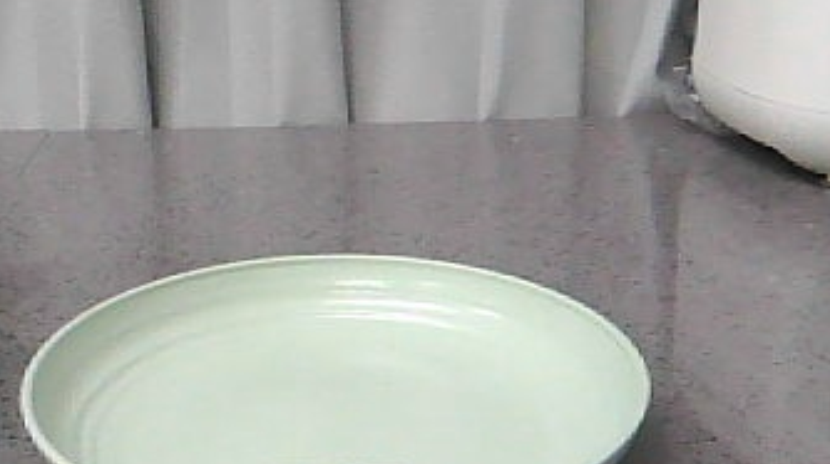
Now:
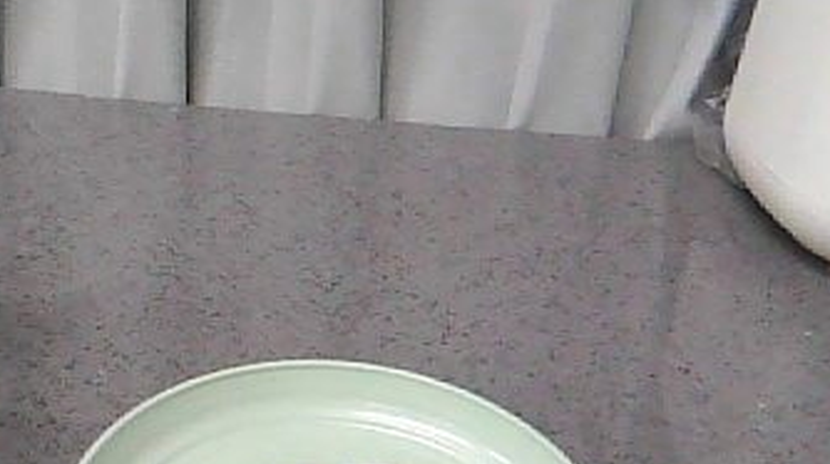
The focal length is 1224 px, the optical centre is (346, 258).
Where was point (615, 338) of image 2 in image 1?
[611, 247]
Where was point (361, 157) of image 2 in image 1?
[334, 152]
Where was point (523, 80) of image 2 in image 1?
[488, 69]
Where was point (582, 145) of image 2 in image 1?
[556, 125]
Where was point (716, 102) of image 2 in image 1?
[684, 64]
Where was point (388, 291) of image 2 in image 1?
[372, 235]
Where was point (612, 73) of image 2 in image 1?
[576, 51]
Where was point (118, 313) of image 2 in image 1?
[90, 271]
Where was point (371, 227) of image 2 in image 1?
[349, 195]
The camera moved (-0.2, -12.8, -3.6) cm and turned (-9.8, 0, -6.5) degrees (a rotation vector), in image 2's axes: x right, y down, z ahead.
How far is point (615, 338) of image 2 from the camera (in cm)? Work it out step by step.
In image 1: (611, 247)
Lens distortion: small
With the camera's turn undone = (611, 247) rotated by (9.8, 0, 6.5) degrees = (626, 67)
Disparity in y = 67 - 338 = -271 px
Pixels from centre = 67 - 258 = -191 px
Depth = (focal length · move down - pixels from centre · move ahead) / disparity = (1224 · (-12.8) - (-191) · (-3.6)) / (-271) = (-15667.2 - 687.6) / (-271) = -16354.8 / (-271) = 60.3 cm
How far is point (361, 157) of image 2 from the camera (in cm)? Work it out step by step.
In image 1: (334, 152)
Lens distortion: small
With the camera's turn undone = (334, 152) rotated by (9.8, 0, 6.5) degrees = (358, -64)
Disparity in y = -64 - 157 = -221 px
Pixels from centre = -64 - 258 = -322 px
Depth = (focal length · move down - pixels from centre · move ahead) / disparity = (1224 · (-12.8) - (-322) · (-3.6)) / (-221) = (-15667.2 - 1159.2) / (-221) = -16826.4 / (-221) = 76.1 cm
